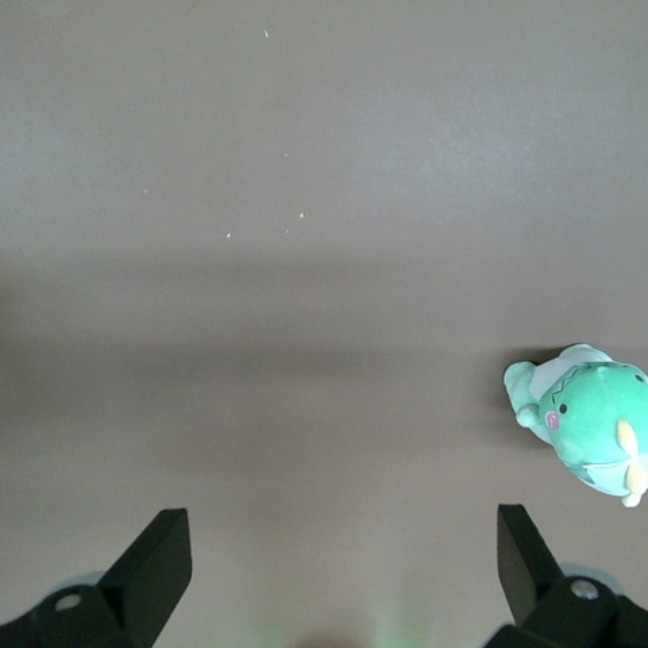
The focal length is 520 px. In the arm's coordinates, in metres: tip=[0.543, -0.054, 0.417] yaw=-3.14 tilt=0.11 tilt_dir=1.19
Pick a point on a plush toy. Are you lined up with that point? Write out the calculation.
Plush toy: pixel (593, 405)
Going straight down, the gripper lands at: (380, 297)
Error right in the picture: about 0.176 m
Error up in the picture: about -0.062 m
Picture right, in the arm's axes = (cos(yaw), sin(yaw)) = (cos(-3.14), sin(-3.14)) = (-1.000, -0.002)
Picture up, in the arm's axes = (-sin(yaw), cos(yaw)) = (0.002, -1.000)
Move = error right * picture right + error up * picture up = 0.176 * (-1.000, -0.002) + (-0.062) * (0.002, -1.000) = (-0.176, 0.062) m
Target = tip + move = (0.543, -0.054) + (-0.176, 0.062) = (0.367, 0.008) m
Distance to move = sqrt((-0.176)^2 + 0.062^2) = 0.187 m
Lined up (within 0.02 m)? 0.187 >= 0.02, so no
